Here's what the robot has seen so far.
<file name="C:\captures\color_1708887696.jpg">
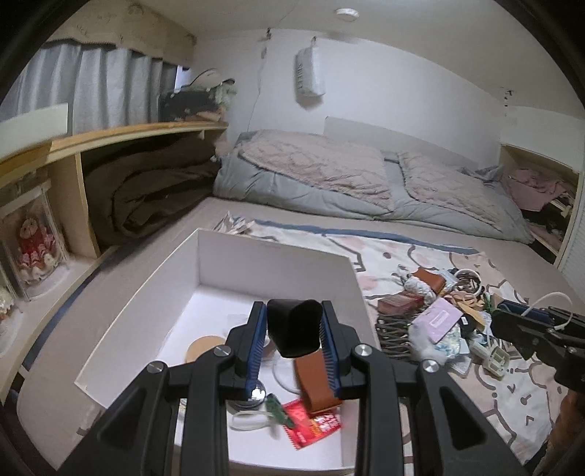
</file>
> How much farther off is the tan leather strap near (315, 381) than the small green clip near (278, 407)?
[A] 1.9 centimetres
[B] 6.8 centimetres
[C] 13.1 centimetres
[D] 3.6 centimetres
[D] 3.6 centimetres
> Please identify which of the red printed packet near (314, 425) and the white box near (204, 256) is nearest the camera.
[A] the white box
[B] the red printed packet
[B] the red printed packet
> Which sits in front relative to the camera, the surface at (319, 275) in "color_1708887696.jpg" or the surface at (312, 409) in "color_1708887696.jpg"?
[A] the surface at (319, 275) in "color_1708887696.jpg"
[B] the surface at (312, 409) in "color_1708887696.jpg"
[B] the surface at (312, 409) in "color_1708887696.jpg"
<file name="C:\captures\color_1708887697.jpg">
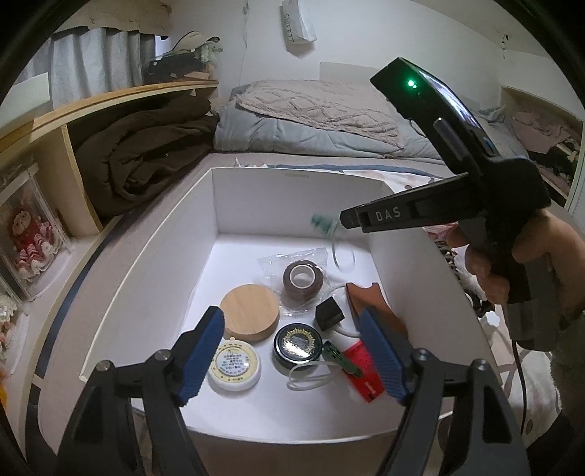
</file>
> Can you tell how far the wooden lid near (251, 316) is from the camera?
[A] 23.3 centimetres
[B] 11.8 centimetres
[A] 23.3 centimetres
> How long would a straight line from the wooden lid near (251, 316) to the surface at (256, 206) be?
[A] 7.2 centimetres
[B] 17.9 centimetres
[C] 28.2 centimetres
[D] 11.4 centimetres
[B] 17.9 centimetres
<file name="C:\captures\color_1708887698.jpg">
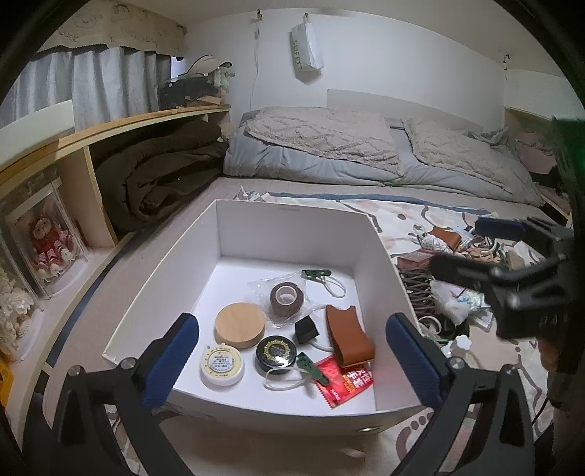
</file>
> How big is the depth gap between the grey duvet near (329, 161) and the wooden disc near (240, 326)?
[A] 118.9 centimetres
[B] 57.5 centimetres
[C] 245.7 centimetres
[B] 57.5 centimetres
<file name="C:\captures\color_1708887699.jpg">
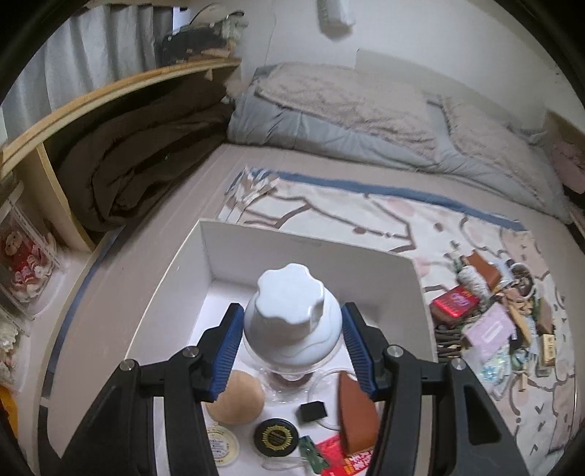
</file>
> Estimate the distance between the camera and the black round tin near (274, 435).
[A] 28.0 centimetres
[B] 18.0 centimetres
[B] 18.0 centimetres
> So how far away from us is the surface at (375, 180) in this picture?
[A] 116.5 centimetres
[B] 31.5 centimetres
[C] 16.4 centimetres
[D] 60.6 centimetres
[D] 60.6 centimetres
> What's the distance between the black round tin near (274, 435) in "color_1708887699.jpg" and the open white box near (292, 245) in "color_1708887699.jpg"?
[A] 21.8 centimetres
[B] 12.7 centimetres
[A] 21.8 centimetres
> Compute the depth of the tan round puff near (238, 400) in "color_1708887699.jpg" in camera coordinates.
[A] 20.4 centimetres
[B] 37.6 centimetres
[A] 20.4 centimetres
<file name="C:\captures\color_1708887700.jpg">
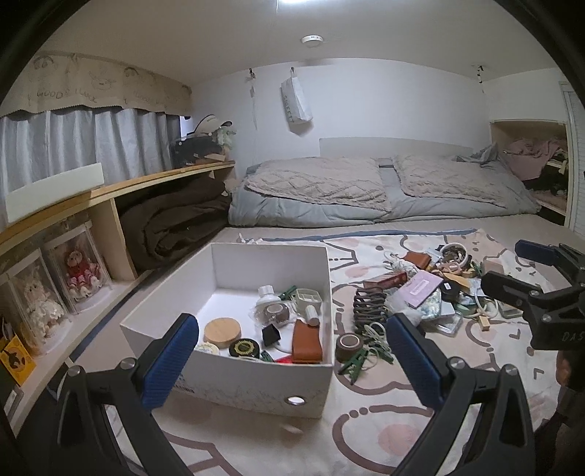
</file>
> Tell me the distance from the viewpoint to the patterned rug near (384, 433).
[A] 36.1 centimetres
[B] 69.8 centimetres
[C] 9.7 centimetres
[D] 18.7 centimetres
[D] 18.7 centimetres
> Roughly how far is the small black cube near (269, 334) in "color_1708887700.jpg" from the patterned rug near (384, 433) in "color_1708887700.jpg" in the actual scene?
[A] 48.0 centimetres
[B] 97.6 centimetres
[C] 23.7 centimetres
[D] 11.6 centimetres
[C] 23.7 centimetres
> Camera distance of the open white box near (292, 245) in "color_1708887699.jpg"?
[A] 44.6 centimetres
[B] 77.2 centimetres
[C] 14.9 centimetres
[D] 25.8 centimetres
[D] 25.8 centimetres
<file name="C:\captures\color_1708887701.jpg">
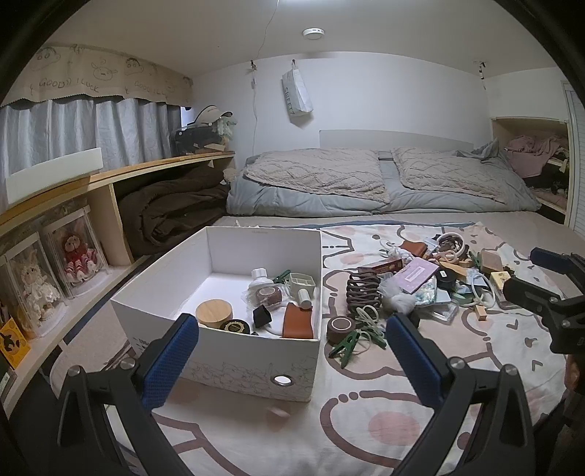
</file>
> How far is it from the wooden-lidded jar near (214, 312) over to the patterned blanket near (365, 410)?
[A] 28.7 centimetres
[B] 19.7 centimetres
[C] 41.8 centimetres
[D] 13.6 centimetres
[A] 28.7 centimetres
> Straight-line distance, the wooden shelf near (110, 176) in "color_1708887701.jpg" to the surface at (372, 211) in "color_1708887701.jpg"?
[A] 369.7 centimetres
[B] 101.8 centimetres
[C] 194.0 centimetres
[B] 101.8 centimetres
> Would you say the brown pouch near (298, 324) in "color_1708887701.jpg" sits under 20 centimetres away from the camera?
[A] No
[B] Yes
[A] No
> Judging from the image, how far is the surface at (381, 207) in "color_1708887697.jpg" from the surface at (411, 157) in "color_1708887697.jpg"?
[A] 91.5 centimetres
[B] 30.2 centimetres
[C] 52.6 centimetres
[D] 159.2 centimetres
[A] 91.5 centimetres
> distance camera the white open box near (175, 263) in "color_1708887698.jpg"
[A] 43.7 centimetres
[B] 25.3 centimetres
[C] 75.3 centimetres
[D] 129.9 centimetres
[B] 25.3 centimetres
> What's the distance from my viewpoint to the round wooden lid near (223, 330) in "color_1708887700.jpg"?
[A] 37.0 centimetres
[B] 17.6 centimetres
[A] 37.0 centimetres
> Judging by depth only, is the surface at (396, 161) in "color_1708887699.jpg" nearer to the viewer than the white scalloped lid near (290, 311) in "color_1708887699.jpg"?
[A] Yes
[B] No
[B] No
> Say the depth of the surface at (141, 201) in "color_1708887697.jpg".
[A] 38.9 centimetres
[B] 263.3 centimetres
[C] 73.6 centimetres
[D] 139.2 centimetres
[A] 38.9 centimetres
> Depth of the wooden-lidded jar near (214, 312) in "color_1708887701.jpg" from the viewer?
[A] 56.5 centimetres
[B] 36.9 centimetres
[B] 36.9 centimetres
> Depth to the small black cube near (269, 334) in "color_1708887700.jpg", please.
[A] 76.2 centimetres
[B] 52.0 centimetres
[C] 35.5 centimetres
[C] 35.5 centimetres
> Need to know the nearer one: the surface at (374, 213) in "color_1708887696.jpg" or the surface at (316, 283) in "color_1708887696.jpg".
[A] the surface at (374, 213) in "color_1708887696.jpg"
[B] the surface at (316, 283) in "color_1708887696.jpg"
[B] the surface at (316, 283) in "color_1708887696.jpg"
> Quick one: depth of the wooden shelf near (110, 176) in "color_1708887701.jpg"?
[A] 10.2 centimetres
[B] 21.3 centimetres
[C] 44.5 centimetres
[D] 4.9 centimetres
[C] 44.5 centimetres
